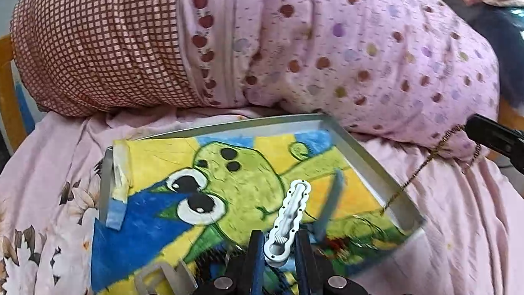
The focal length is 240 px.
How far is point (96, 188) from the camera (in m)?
0.231
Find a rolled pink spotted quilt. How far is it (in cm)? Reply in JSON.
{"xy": [321, 24], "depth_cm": 26.0}
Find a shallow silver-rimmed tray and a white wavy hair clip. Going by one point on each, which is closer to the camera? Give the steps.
Shallow silver-rimmed tray: pixel (375, 163), depth ≈ 32.7 cm
White wavy hair clip: pixel (290, 213), depth ≈ 13.3 cm
Comparison: 13.3 < 32.7
Closer: white wavy hair clip
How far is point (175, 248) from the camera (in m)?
0.212
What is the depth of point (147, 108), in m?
0.360
